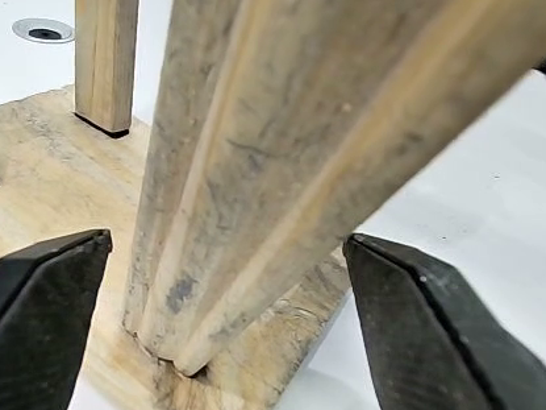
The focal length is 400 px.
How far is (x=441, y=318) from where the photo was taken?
6.5 centimetres

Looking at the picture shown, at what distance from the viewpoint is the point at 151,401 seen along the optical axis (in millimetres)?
131

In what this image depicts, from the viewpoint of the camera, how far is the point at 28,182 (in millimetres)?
183

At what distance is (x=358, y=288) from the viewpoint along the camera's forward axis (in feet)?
0.279

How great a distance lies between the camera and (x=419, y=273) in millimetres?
72

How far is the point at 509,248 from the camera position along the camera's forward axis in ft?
0.960

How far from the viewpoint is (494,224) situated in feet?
1.016

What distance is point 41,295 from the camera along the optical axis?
0.066 meters

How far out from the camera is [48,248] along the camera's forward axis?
0.250 ft
